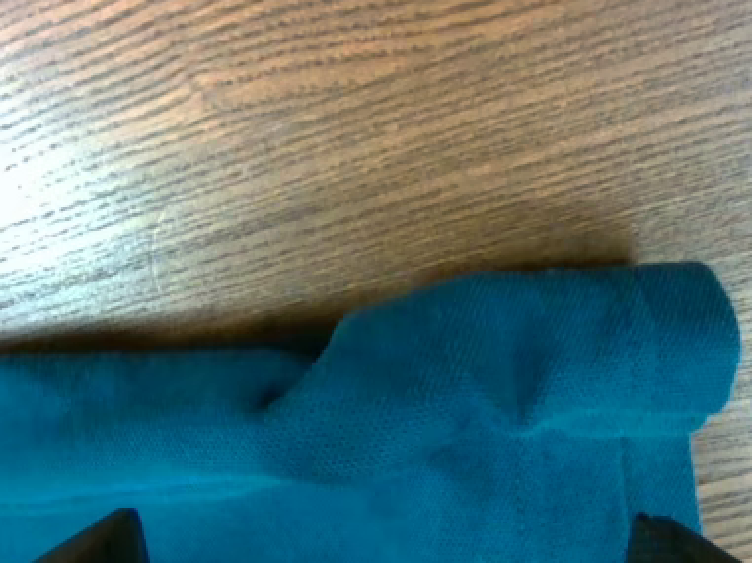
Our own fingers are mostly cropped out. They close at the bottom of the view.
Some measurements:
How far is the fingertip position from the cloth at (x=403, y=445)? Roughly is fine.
approximately 4 cm
